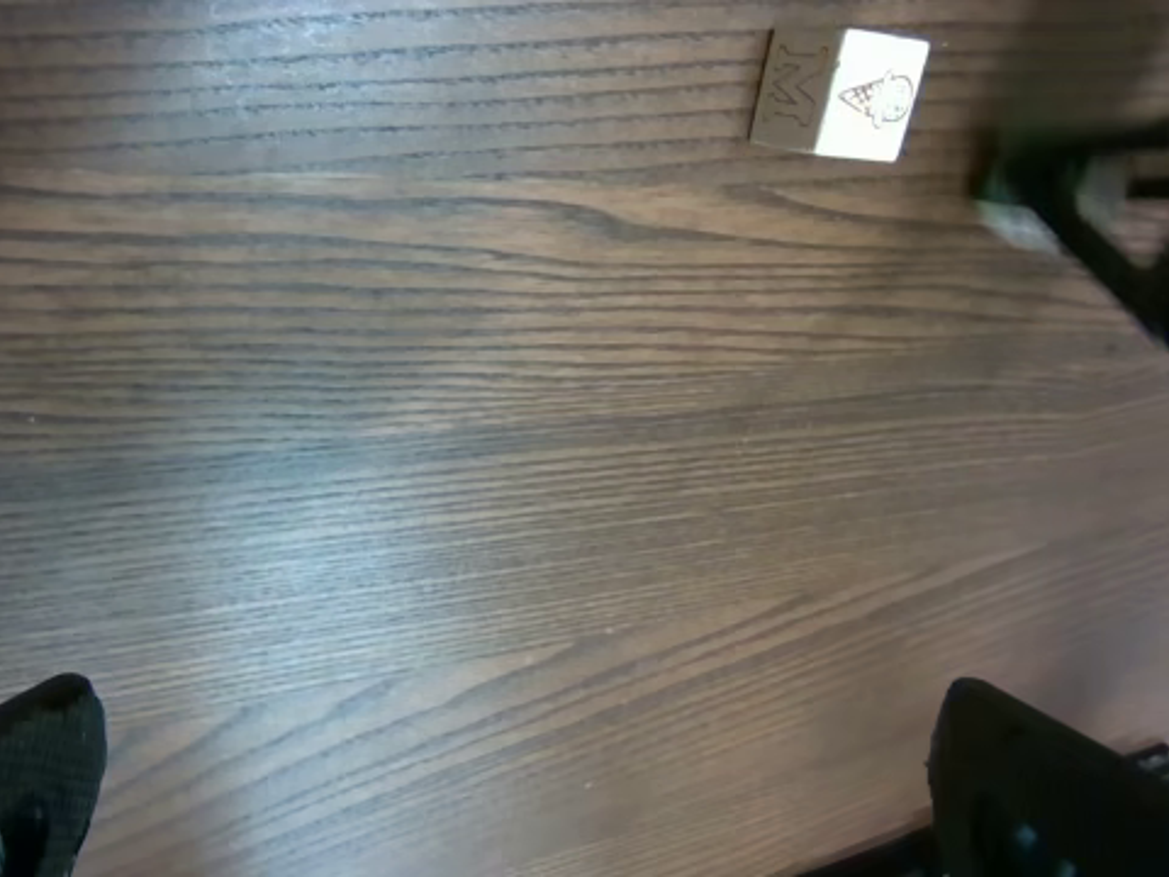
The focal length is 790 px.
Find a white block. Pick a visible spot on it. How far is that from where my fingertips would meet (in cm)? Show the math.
Where the fingertips would meet: at (496, 720), depth ≈ 9.5 cm
White block: at (846, 71), depth ≈ 19.9 cm
Forward = object depth - fingertip depth = 19.9 - 9.5 = 10.4 cm
Right of the fingertips ≈ 8.8 cm
Down from the fingertips ≈ -12.7 cm
Distance = sqrt(forward^2 + right^2 + down^2) = sqrt(10.4^2 + 8.8^2 + (-12.7)^2) = 18.6 cm
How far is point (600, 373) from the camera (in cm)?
24.7
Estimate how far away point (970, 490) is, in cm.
34.5
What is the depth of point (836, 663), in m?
0.365
